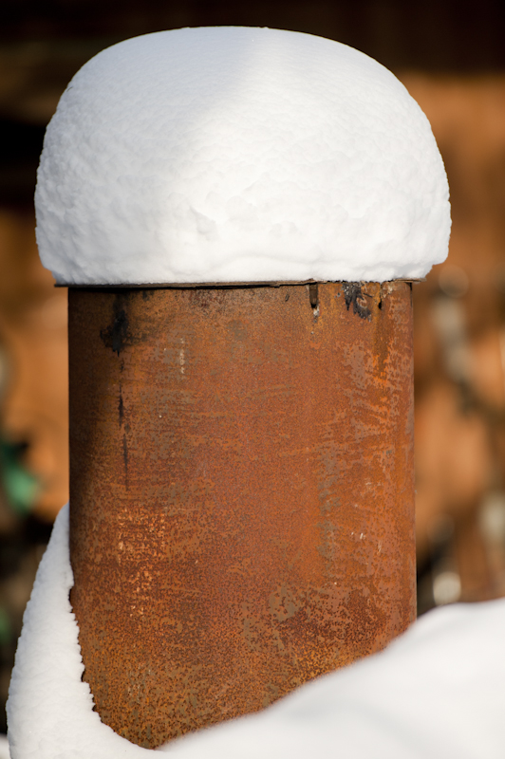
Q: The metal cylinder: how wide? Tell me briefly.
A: Best guess: 17.2 centimetres.
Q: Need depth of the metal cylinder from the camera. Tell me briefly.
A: Around 49.3 centimetres.
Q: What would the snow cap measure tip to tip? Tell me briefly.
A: 19.7 centimetres.
